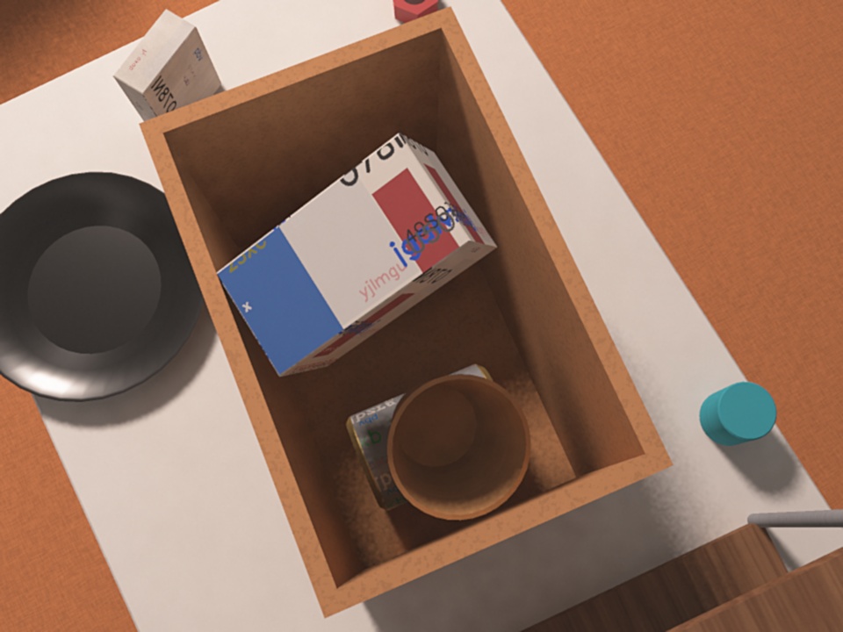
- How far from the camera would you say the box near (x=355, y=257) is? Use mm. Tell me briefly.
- The box near (x=355, y=257) sits about 468 mm away.
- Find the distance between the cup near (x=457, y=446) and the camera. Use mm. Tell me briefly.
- Close to 610 mm.
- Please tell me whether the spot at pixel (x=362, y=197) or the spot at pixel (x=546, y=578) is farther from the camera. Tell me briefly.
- The more distant is the spot at pixel (x=546, y=578).
